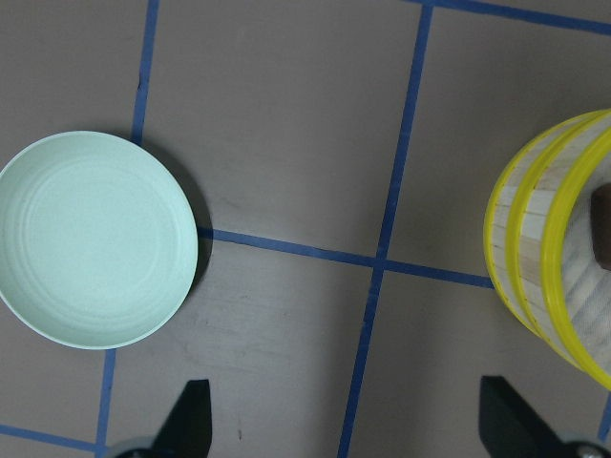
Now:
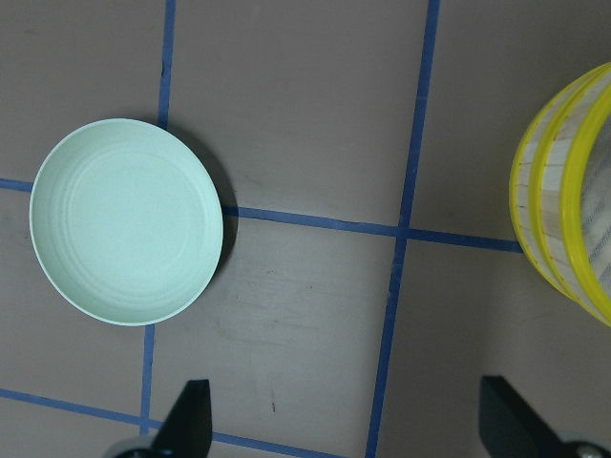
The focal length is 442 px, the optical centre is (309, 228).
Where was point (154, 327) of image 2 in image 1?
[115, 351]
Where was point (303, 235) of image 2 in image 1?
[279, 261]
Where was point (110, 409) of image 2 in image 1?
[62, 436]
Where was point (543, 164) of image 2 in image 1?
[523, 210]
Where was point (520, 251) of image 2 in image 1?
[491, 287]
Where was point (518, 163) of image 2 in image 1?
[495, 203]
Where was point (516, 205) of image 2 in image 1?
[491, 244]
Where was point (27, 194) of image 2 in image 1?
out of view
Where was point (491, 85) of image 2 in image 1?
[472, 125]
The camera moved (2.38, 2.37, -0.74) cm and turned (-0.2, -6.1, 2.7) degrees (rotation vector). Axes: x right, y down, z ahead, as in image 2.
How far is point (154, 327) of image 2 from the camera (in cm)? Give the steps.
In image 1: (115, 351)
Lens distortion: small
With the camera's turn undone = (115, 351) rotated by (0.2, 6.1, -2.7) degrees = (175, 352)
Disparity in y = 352 - 327 = 25 px
Pixels from centre = 352 - 228 = 124 px
Depth = (focal length * move down - pixels from centre * move ahead) / disparity = (442 * 2.37 - 124 * (-0.74)) / 25 = (1047.54 - (-91.76)) / 25 = 1139.3 / 25 = 45.6 cm
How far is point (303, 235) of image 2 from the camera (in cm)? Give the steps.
In image 1: (279, 261)
Lens distortion: small
With the camera's turn undone = (279, 261) rotated by (0.2, 6.1, -2.7) degrees = (328, 260)
Disparity in x = 328 - 303 = 25 px
Pixels from centre = 328 - 309 = 19 px
Depth = (focal length * move right - pixels from centre * move ahead) / disparity = (442 * 2.38 - 19 * (-0.74)) / 25 = (1051.96 - (-14.06)) / 25 = 1066.02 / 25 = 42.6 cm
